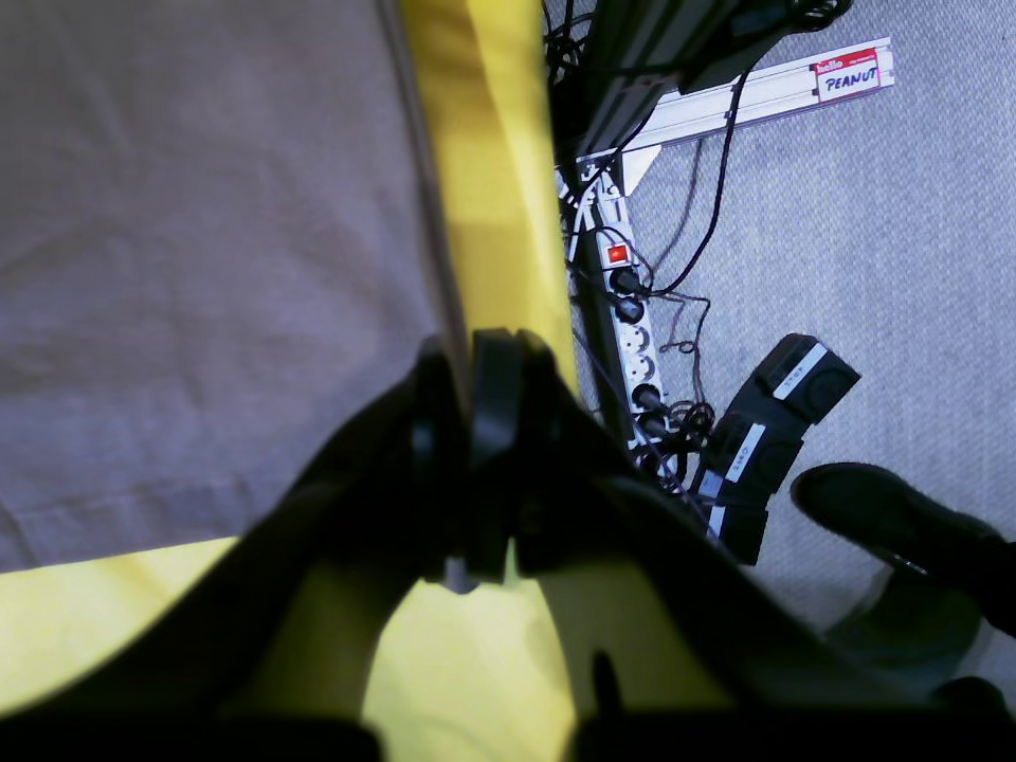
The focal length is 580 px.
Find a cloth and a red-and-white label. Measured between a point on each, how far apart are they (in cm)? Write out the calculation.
Cloth: pixel (121, 278), depth ≈ 16.6 cm
Red-and-white label: pixel (850, 72), depth ≈ 77.1 cm
Difference across the image ≈ 72.8 cm
Depth difference = 77.1 - 16.6 = 60.5 cm
Total distance = √(difference across the image² + depth difference²) = √(72.8² + 60.5²) = 94.7 cm
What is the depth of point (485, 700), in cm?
18.7
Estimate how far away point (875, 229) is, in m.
0.84
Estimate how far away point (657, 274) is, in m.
0.88
